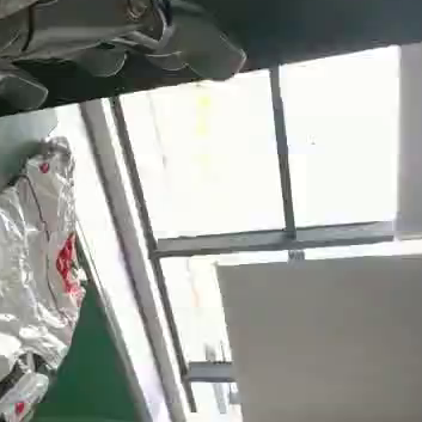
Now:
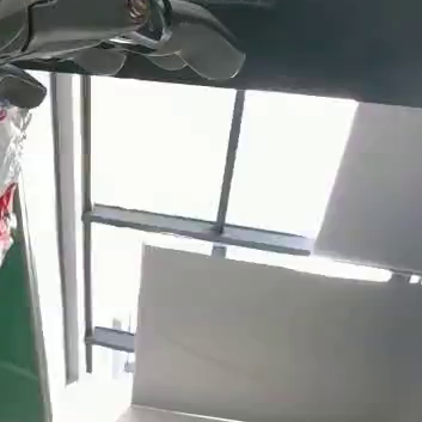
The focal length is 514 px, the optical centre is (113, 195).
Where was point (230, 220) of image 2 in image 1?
[300, 223]
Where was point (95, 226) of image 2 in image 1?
[163, 261]
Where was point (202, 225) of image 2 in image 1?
[272, 235]
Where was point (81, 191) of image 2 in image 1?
[142, 230]
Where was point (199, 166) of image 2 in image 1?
[253, 177]
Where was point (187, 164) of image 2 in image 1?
[240, 178]
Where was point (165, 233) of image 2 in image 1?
[236, 252]
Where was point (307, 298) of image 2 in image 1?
[404, 285]
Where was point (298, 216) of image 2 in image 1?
[371, 202]
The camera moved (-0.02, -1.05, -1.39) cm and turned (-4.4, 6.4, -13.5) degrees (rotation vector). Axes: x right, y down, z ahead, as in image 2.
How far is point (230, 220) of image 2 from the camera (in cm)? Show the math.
Match in image 1: (300, 223)
Lens distortion: small
With the camera's turn undone = (300, 223) rotated by (4.4, -6.4, 13.5) degrees = (231, 218)
Disparity in y = 218 − 220 = -2 px, too small to triangulate
Depth by eye ≈ 297.1 cm
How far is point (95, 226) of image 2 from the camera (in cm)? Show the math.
Match in image 1: (163, 261)
Lens distortion: small
With the camera's turn undone = (163, 261) rotated by (4.4, -6.4, 13.5) degrees = (94, 224)
Disparity in y = 224 − 226 = -2 px, too small to triangulate
Depth by eye ≈ 336.5 cm
